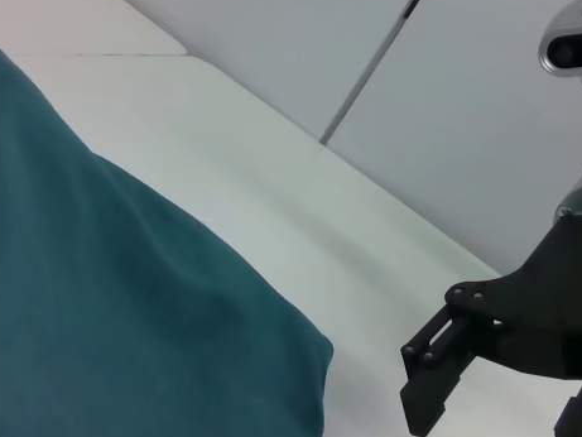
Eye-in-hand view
the spot at (287, 91) z-depth (inches): 33.6
the spot at (390, 241) distance from viewpoint (inches): 27.7
distance from camera to the spot at (168, 426) (inches): 13.3
the spot at (237, 94) observed depth (inches): 32.7
range to the spot at (153, 75) (inches): 28.8
